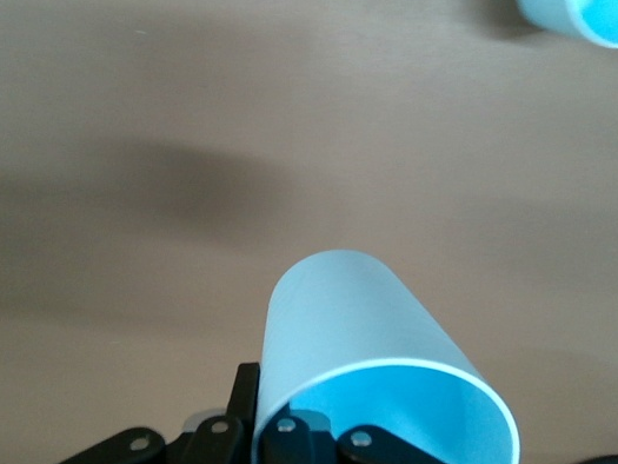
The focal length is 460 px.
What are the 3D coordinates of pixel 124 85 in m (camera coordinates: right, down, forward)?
(-0.137, -0.109, 0.330)

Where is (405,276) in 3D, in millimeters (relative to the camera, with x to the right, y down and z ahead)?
(84, 38, 404)

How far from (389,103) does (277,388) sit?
0.267m

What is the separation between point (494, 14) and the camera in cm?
31.8

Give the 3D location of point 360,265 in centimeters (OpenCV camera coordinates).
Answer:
(2.1, 1.4, 18.8)

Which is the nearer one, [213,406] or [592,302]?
[592,302]

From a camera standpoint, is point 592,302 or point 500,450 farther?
point 592,302

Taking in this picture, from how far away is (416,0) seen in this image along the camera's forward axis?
1.025ft

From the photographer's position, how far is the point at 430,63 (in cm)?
33.0

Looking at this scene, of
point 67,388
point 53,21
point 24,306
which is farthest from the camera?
point 67,388

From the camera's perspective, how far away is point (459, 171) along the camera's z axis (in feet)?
1.197

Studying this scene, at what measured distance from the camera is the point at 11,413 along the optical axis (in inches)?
17.99

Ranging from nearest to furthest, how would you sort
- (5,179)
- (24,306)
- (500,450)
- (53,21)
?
1. (500,450)
2. (53,21)
3. (5,179)
4. (24,306)

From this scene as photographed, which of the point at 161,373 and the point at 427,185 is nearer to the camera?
the point at 427,185

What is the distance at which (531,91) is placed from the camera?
0.341m

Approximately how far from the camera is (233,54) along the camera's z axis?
32.3 centimetres

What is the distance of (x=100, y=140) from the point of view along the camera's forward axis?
1.133 feet

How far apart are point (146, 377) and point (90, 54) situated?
0.972 ft

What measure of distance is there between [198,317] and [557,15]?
1.166 feet

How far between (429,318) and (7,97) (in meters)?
0.345

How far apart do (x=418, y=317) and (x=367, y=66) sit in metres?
0.235

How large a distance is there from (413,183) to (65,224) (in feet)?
0.952

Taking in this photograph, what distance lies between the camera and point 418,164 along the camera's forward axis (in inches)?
14.24
